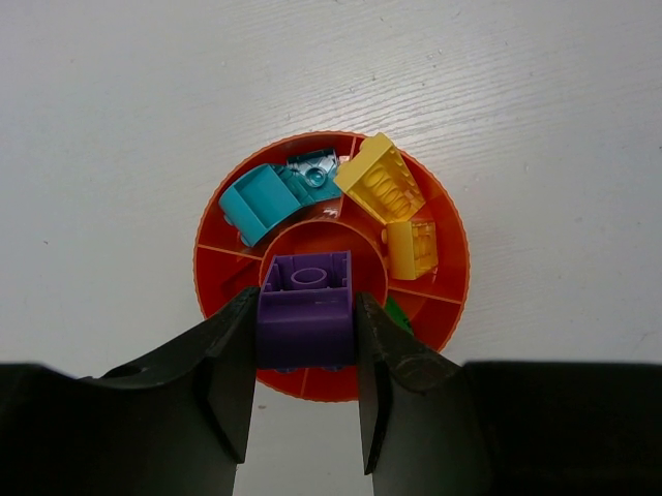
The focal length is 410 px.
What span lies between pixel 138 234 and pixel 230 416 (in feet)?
0.870

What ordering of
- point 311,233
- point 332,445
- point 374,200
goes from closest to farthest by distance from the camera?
point 311,233
point 374,200
point 332,445

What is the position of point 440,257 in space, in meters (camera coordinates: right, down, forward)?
(0.067, 0.003, 0.232)

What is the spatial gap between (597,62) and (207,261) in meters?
0.292

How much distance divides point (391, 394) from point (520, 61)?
0.293m

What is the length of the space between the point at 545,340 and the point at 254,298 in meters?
0.263

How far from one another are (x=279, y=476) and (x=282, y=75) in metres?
0.325

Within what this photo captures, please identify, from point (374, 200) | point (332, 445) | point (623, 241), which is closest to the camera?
point (374, 200)

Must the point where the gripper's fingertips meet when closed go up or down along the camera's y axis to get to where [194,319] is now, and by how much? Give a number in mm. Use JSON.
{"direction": "down", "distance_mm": 39}

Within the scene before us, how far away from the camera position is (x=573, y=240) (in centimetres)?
29.4

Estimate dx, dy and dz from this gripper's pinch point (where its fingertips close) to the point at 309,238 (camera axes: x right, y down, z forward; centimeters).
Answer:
(-0.1, -2.3, 4.5)

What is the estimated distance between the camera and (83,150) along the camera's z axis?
1.049ft

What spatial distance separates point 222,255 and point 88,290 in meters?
0.172

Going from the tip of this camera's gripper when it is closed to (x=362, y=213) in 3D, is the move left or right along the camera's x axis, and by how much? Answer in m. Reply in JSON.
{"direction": "right", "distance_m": 0.026}

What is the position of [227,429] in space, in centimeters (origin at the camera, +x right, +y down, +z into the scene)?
(-2.3, 4.2, 9.5)

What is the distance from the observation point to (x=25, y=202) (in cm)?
33.1

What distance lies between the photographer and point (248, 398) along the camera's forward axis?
121 millimetres

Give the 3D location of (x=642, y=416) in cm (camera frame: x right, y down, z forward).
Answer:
(2.5, 1.3, 3.1)

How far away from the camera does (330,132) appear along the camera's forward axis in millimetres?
205

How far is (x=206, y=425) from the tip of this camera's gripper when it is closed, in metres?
0.074

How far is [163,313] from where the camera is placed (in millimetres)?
333

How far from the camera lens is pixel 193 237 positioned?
32.2 cm

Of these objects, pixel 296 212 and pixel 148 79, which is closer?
pixel 296 212

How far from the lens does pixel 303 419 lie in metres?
0.335

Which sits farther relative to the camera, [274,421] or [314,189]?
[274,421]

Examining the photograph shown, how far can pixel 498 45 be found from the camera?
0.280m
